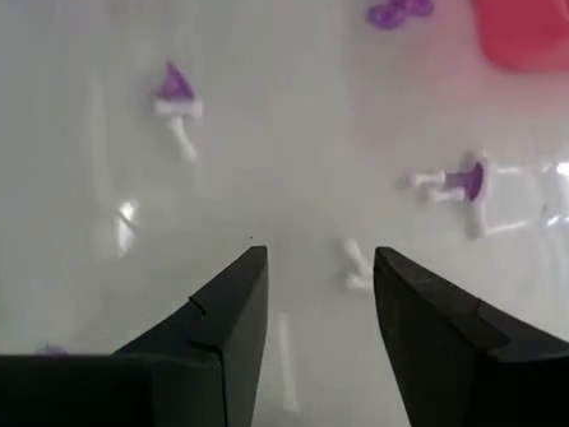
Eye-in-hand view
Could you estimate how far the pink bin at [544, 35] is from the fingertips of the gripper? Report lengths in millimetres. 202 mm
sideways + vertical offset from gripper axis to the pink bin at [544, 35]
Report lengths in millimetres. right: 126 mm and up: 61 mm
